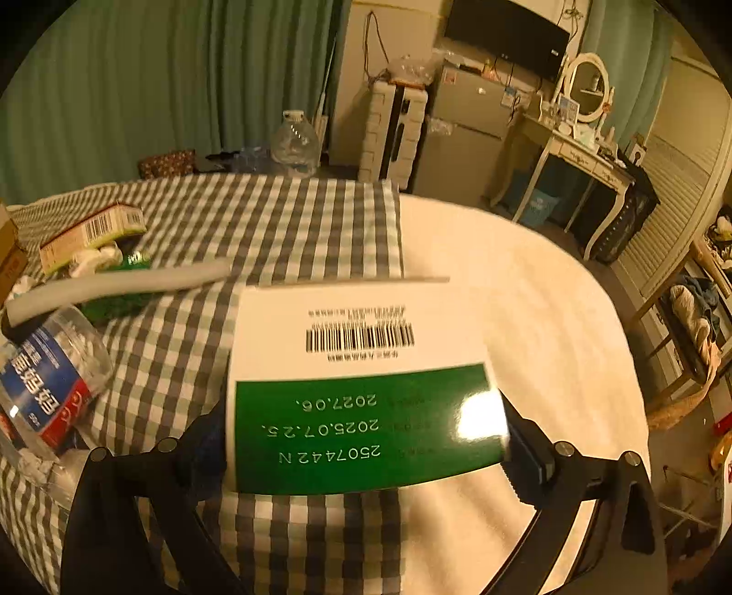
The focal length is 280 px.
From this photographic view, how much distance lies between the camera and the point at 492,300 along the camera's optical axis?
21.1 cm

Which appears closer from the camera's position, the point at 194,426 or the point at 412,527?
the point at 194,426

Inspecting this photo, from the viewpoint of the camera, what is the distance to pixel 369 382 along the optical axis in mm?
87

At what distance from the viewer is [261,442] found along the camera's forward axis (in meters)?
0.07

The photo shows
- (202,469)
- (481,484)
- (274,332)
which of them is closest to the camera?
(202,469)

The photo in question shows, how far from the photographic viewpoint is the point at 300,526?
0.10m

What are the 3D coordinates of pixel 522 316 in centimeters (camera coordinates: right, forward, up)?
(12.8, 20.7, -0.8)

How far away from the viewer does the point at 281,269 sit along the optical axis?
0.20 m

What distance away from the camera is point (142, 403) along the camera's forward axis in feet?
0.42

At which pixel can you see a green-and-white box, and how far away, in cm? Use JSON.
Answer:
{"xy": [362, 389], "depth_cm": 8.5}

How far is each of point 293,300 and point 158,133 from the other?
181.7 cm

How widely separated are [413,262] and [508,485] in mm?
176

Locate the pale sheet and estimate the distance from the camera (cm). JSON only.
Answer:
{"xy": [526, 298], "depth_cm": 22.1}

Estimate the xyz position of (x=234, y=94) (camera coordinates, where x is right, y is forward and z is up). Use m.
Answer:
(-0.885, 1.334, 1.424)

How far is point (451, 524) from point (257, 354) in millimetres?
134

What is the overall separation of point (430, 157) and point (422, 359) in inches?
56.09

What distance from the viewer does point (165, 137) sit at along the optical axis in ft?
3.71

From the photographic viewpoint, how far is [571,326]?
211mm

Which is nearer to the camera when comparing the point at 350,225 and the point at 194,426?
the point at 194,426
